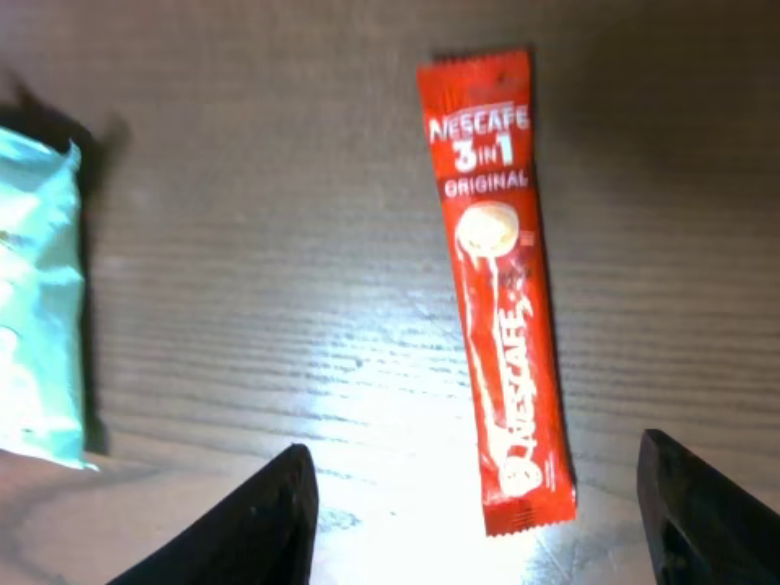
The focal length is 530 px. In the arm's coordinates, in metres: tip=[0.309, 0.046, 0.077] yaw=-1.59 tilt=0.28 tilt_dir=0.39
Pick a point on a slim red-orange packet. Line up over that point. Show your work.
Slim red-orange packet: pixel (476, 104)
Where the gripper would land: (491, 358)
Error right in the picture: about -0.005 m
Error up in the picture: about 0.078 m
Picture right, in the arm's axes = (cos(yaw), sin(yaw)) = (cos(-1.59), sin(-1.59)) = (-0.019, -1.000)
Picture up, in the arm's axes = (-sin(yaw), cos(yaw)) = (1.000, -0.019)
Move = error right * picture right + error up * picture up = -0.005 * (-0.019, -1.000) + 0.078 * (1.000, -0.019) = (0.078, 0.004) m
Target = tip + move = (0.309, 0.046) + (0.078, 0.004) = (0.387, 0.050) m
Distance to move = sqrt(0.078^2 + 0.004^2) = 0.078 m
Lined up to begin with (within 0.02 m)? 0.078 >= 0.02, so no
